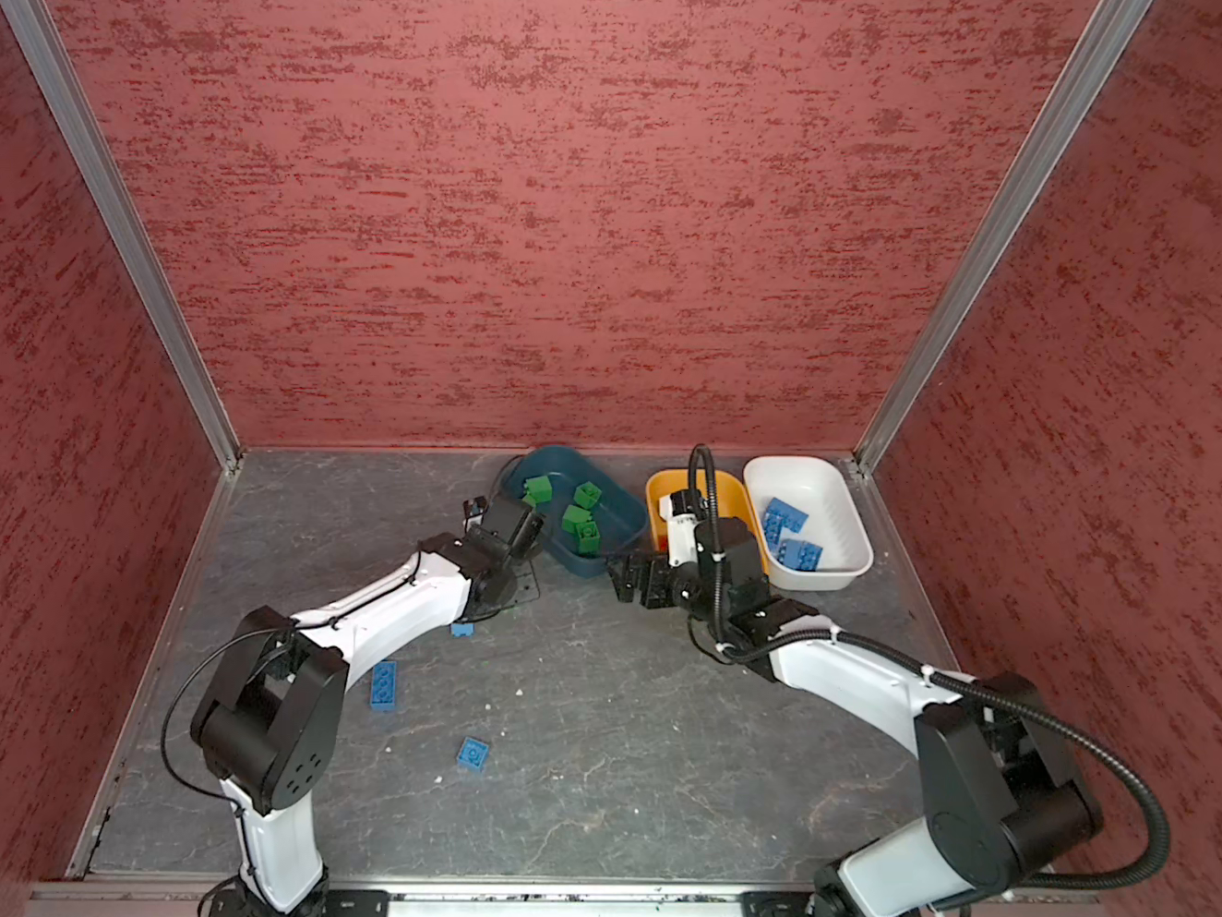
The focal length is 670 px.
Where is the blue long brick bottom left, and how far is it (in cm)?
(473, 753), 87.5 cm
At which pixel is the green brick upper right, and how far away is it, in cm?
(576, 519), 110.6 cm
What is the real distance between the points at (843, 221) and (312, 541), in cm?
92.9
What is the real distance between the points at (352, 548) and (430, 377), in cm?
31.7
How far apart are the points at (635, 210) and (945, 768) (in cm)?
75.1
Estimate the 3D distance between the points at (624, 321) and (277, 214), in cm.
52.6
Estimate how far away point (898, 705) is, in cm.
51.6
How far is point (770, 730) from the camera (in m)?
0.914
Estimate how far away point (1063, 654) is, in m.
0.826
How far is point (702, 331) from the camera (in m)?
1.062
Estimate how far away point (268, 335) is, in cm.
108.5
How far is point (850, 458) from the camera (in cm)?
126.7
